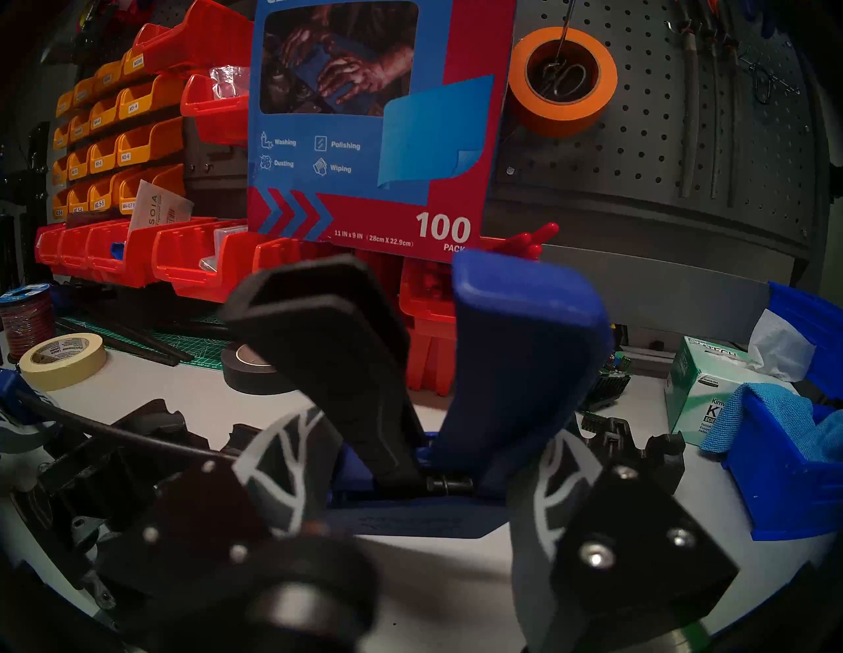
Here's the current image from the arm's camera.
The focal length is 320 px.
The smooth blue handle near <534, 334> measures 3 cm across.
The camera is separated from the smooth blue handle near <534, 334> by 6 cm.
